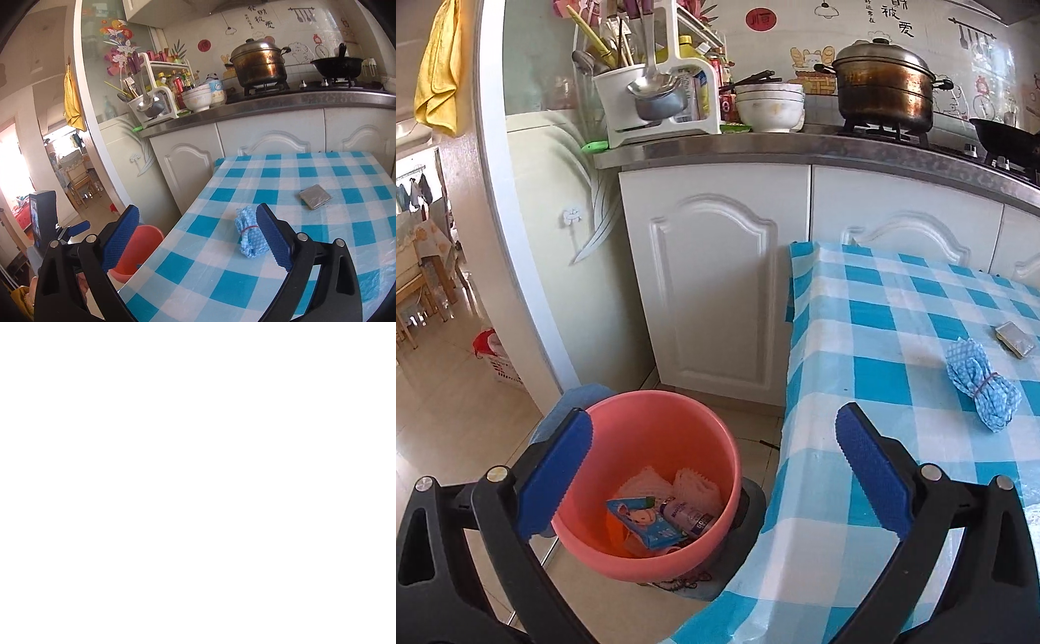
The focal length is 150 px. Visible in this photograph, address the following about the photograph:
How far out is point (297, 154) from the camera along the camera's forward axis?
452mm

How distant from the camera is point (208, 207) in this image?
1.182 ft

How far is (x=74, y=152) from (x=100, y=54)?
75.94 inches

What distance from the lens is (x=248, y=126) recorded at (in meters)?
0.52

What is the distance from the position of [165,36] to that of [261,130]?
45.93 inches

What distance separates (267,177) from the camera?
0.40 metres

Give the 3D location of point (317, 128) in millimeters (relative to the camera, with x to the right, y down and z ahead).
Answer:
(400, -119, 391)

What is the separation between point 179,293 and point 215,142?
538 millimetres

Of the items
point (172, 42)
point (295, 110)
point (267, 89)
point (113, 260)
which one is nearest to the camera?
point (113, 260)

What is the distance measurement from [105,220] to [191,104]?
5.635 feet

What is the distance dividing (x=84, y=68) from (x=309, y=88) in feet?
3.34

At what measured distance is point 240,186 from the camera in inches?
15.67

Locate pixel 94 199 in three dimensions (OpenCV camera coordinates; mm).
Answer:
(-1892, 633, 2222)

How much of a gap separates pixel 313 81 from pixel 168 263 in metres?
1.13

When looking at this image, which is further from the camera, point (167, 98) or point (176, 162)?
point (176, 162)

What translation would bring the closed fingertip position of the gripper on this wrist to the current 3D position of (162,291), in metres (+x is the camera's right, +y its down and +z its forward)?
(-0.060, 0.170, 0.048)

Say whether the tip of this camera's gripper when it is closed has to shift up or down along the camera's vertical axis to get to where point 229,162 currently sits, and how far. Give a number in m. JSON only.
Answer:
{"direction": "up", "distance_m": 0.042}

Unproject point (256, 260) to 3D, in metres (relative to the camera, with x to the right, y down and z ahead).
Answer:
(0.092, 0.154, 0.195)

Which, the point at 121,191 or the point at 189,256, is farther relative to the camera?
the point at 121,191

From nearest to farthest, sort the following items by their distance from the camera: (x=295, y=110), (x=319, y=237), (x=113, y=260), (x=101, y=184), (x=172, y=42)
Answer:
(x=113, y=260), (x=319, y=237), (x=295, y=110), (x=172, y=42), (x=101, y=184)

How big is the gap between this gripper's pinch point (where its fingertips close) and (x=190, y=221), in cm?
22.0

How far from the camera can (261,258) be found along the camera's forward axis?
0.20 metres

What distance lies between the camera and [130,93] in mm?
590

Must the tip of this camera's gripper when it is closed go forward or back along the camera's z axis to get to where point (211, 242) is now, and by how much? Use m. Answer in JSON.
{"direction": "forward", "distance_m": 0.130}

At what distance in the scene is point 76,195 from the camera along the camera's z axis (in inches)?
77.86

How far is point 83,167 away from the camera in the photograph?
200.7 centimetres
